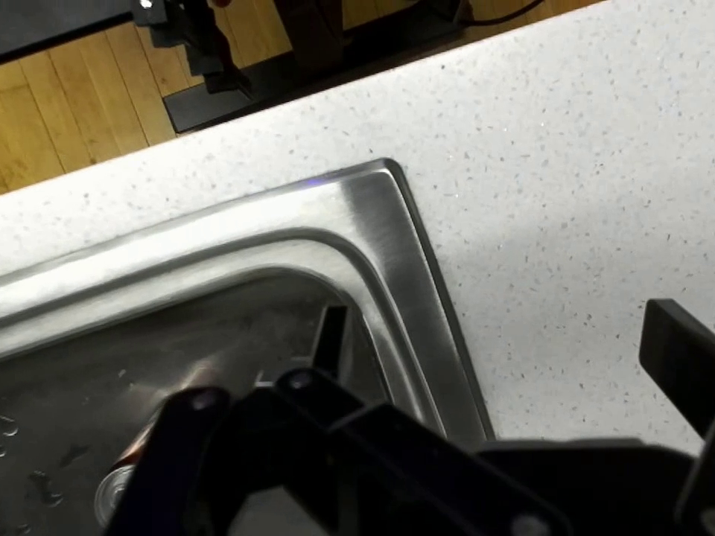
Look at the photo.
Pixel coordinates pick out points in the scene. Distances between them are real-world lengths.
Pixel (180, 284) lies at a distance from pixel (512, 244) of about 7.1in.
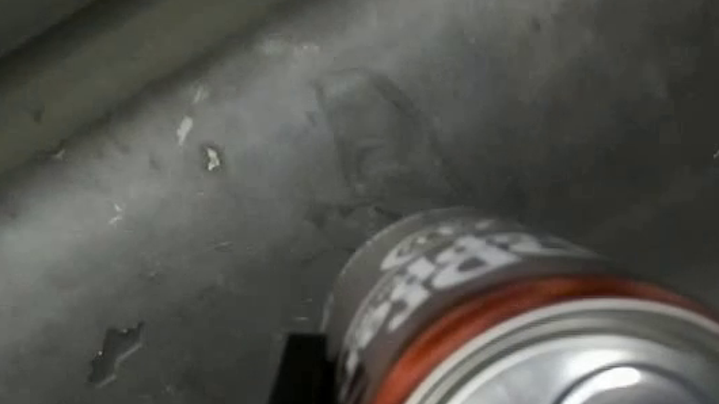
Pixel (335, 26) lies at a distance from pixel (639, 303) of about 8.3in.
